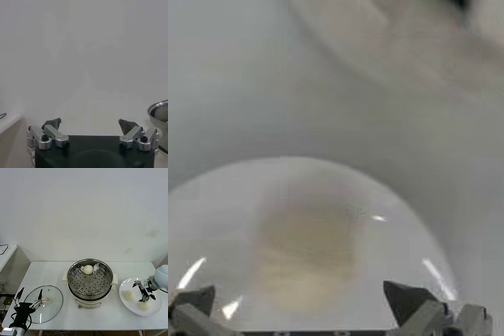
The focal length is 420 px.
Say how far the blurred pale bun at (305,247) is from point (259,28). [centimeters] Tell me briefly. Roughly 18.1 centimeters.
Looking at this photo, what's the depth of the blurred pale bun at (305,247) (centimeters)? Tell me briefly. It's 33.5 centimeters away.
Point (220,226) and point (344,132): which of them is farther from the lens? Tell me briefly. It's point (344,132).
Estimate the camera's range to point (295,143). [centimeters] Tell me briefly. Roughly 34.3 centimeters.
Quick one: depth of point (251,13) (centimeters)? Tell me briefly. Depth: 33.5 centimeters.
